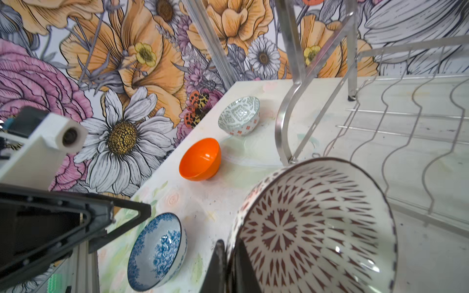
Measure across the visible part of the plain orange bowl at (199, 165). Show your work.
Real size ≈ 11.3 cm
Edges: (194, 181), (209, 138)
Apparent size = sqrt((209 - 194)^2 + (181 - 138)^2) = 46 px
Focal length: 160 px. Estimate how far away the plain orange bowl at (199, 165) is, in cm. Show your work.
Distance from the camera = focal length * real size / apparent size = 160 * 11.3 / 46 = 39.3 cm
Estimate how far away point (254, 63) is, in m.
0.587
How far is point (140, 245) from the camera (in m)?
0.324
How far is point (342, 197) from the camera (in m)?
0.125
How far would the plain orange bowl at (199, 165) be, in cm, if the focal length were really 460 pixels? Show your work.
Distance from the camera = focal length * real size / apparent size = 460 * 11.3 / 46 = 113.0 cm
